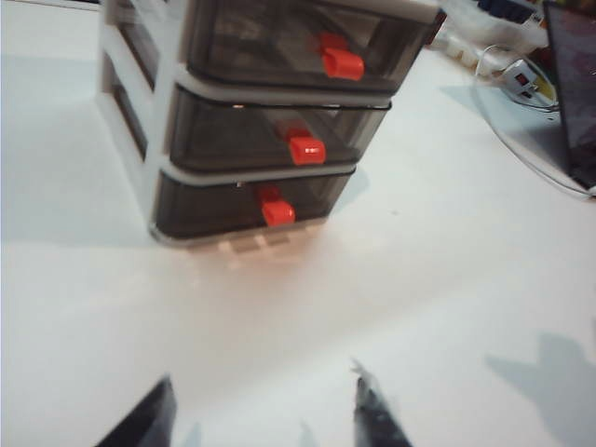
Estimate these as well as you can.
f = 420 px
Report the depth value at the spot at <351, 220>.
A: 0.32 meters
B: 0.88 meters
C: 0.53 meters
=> A
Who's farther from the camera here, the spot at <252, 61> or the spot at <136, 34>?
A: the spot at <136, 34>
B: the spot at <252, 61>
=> A
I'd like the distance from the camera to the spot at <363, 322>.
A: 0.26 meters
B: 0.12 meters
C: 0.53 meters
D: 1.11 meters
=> A
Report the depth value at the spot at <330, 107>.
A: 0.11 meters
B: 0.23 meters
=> B
